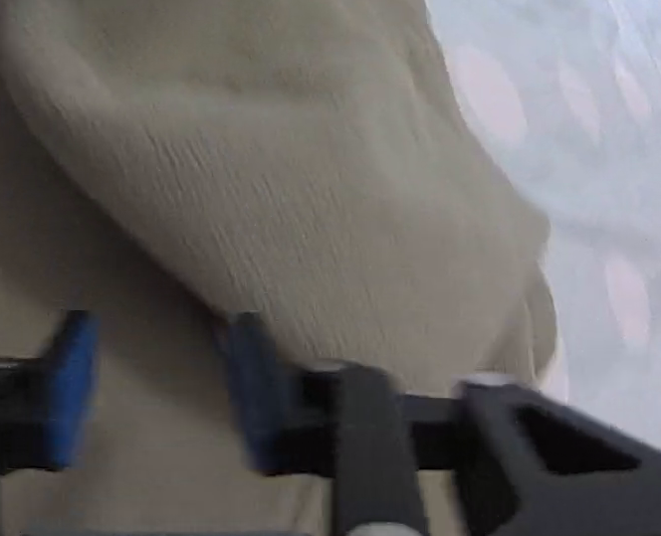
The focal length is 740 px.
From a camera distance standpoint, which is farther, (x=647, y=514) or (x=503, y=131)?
(x=503, y=131)

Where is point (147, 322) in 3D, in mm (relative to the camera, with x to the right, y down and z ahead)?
(-56, 18, 226)

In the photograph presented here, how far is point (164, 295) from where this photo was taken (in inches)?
9.17

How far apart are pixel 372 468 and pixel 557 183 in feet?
1.428

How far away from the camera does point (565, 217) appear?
1.550ft

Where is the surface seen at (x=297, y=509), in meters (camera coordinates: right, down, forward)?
(-0.008, 0.079, 0.235)

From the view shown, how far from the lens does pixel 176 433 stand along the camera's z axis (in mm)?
218

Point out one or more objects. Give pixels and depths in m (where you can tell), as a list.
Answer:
- folded-over sleeve (261, 100)
- bed (629, 41): 0.717 m

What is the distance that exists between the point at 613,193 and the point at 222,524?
428 mm

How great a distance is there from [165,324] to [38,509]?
2.83 inches

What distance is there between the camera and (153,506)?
0.670 ft

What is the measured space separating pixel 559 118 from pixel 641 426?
8.78 inches

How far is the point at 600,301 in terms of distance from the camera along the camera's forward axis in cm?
46.8

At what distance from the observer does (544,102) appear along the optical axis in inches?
20.07

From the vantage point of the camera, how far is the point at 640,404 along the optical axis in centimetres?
46.4

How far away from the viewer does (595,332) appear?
45.0 centimetres
